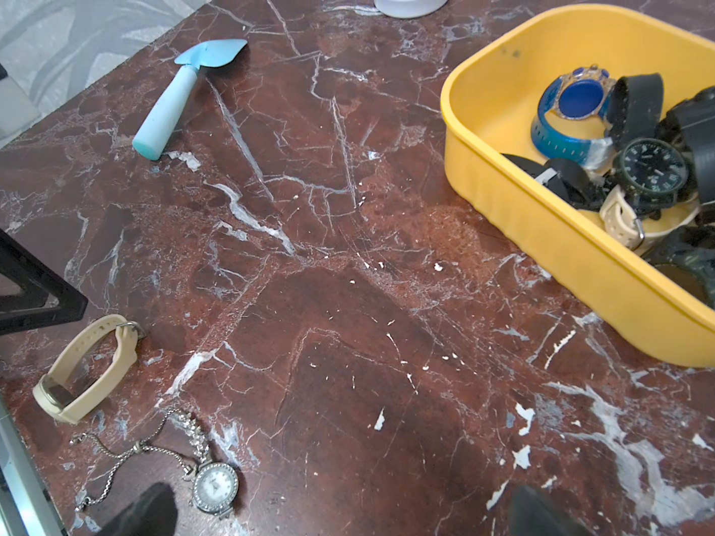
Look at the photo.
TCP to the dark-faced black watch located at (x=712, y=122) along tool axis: 15.3cm
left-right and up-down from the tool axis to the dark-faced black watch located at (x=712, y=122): 20.8cm right, 8.8cm up
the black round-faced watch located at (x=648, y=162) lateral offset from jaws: 19.6cm right
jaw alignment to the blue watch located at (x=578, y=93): 18.8cm right, 10.8cm up
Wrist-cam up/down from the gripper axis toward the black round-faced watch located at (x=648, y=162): up
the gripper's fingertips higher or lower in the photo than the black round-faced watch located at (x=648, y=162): lower
